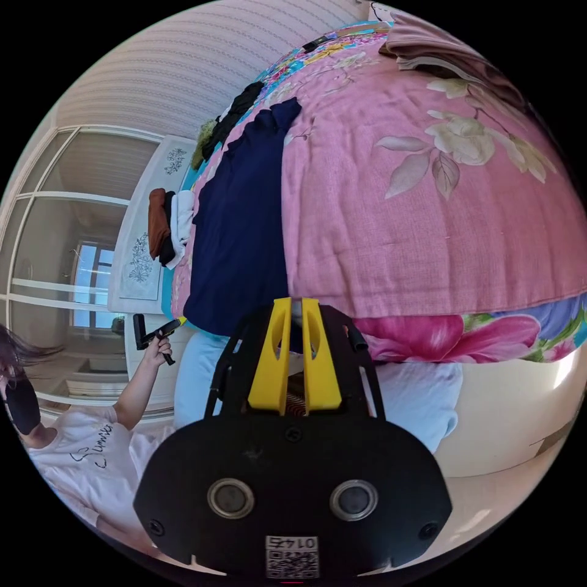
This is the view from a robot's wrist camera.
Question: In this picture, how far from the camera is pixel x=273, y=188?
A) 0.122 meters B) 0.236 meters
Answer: B

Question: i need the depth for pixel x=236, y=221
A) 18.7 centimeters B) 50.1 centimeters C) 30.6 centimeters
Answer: C

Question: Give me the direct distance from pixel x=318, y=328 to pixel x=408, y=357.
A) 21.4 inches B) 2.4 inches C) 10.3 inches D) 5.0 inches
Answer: D

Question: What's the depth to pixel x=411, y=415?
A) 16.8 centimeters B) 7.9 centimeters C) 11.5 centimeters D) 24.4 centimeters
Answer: C

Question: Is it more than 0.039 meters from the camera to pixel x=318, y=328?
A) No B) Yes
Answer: B

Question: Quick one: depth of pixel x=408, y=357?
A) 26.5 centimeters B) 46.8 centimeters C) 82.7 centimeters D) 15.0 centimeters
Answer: D

